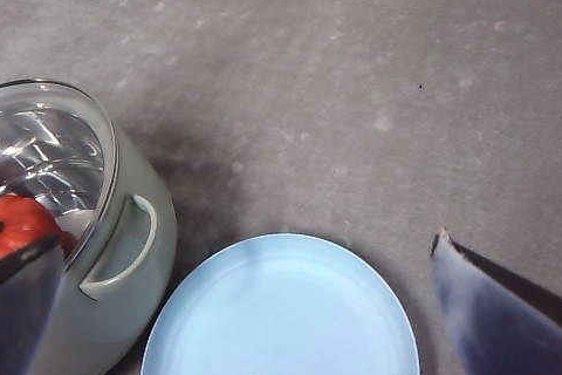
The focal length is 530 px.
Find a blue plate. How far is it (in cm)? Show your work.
Pixel: (285, 312)
Opposite edges: (152, 331), (411, 331)
Size in pixels = 411 − 152 = 259 px
Actual size ≈ 19.2 cm
Distance = focal length × actual size / size in pixels = 530 × 19.2 / 259 = 39.3 cm
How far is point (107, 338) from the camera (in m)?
0.375
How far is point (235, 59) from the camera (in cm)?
60.5
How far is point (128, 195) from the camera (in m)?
0.372
